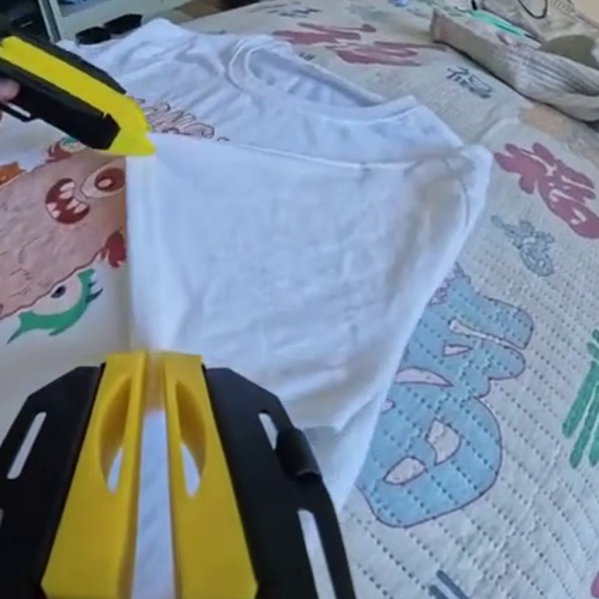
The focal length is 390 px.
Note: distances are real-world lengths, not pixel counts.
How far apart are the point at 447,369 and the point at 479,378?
2.4 cm

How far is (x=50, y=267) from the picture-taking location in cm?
25.3

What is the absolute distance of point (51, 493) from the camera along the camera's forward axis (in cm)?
5.7

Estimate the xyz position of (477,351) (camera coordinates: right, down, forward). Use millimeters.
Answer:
(123, 31, 265)

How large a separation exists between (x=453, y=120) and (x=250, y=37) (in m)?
0.294

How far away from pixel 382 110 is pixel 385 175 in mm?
111

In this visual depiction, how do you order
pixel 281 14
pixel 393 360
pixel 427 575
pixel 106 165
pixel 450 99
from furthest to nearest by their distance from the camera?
pixel 281 14 → pixel 450 99 → pixel 106 165 → pixel 393 360 → pixel 427 575

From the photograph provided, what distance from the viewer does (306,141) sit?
0.370m

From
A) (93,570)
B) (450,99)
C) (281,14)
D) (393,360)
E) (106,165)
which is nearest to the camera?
(93,570)

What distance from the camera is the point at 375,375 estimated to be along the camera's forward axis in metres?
0.232

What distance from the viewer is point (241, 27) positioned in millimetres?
626

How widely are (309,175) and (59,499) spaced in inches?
12.59

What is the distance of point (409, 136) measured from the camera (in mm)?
402

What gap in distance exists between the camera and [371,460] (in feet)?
0.689

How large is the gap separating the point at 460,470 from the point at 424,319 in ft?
0.329

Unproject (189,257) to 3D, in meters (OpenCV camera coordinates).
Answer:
(-0.073, -0.030, 0.264)

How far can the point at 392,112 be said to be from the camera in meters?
0.416

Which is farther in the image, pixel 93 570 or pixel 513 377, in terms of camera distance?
pixel 513 377

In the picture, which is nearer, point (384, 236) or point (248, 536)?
point (248, 536)

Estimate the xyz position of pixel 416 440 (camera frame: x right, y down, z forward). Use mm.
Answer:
(71, 76, 221)

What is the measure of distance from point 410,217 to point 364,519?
22.5 cm

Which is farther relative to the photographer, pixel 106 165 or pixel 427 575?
pixel 106 165

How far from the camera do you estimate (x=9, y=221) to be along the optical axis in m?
0.276
